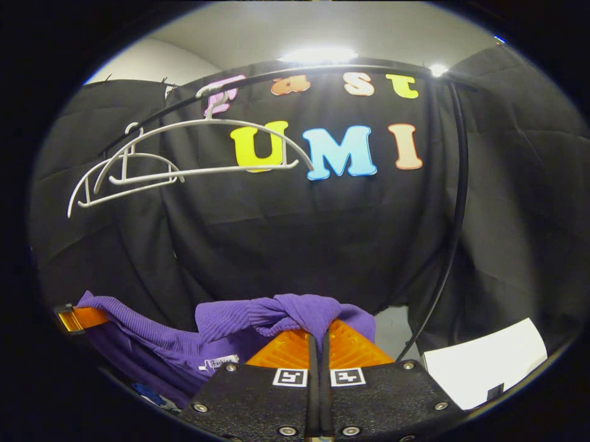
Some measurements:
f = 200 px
Q1. Please report the distance between the lens and the spot at pixel [350, 152]. Give it in centimeters. A rough figure will do. Digits only.
A1. 95

Q2. From where this photo was taken, how far away is the spot at pixel [476, 182]? Give it in centimeters. A rough figure will do. Digits only.
A2. 60

Q3. In terms of distance from the camera, does the spot at pixel [321, 85] exceed the spot at pixel [474, 257]?
A3. Yep

Q4. depth of the spot at pixel [355, 96]
Give it in centimeters. A rough figure will do. Digits only.
A4. 87

Q5. How far apart are the spot at pixel [231, 247] and the spot at pixel [355, 96] in real space, point to point? Give it in centimeters. A rough figure will do. Digits only.
A5. 123

Q6. Please identify which of the spot at pixel [231, 247] and the spot at pixel [360, 344] is nearest the camera.
A6. spot at pixel [360, 344]

